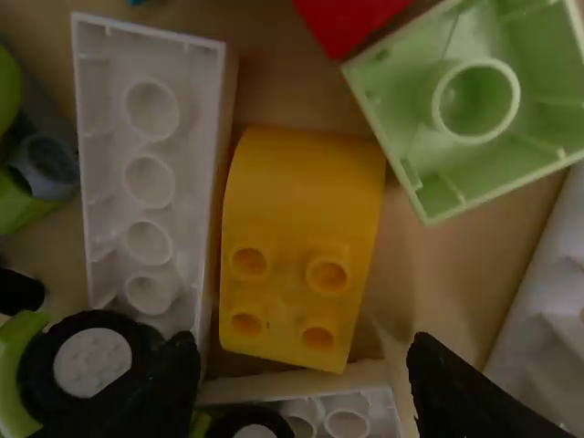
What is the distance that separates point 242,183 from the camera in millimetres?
73

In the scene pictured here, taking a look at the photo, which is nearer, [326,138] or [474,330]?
[326,138]

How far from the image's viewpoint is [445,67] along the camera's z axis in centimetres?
5.8

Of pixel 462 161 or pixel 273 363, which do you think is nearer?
pixel 462 161

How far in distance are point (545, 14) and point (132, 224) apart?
0.297 ft

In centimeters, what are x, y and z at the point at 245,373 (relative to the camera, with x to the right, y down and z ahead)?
(-1.6, 4.6, 10.8)

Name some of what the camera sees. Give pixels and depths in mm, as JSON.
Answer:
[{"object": "light green hollow block", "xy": [471, 99], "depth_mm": 65}, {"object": "black wheel", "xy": [88, 360], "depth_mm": 84}, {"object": "white hollow block", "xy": [150, 173], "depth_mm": 82}, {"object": "yellow curved block", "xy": [296, 211], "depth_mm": 71}]

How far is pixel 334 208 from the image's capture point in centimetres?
7.0

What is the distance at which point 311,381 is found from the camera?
97mm

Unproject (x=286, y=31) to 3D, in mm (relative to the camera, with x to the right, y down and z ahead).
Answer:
(-3, -41, 76)

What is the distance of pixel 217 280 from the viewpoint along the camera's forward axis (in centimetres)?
9.3

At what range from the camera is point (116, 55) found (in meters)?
0.074

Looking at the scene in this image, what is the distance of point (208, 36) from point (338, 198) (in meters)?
0.047

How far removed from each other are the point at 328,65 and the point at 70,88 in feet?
0.213

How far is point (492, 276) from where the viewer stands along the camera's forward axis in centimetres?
9.2

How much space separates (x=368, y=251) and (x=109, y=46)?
0.068 m

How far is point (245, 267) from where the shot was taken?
3.06 inches

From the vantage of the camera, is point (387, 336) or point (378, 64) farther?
point (387, 336)
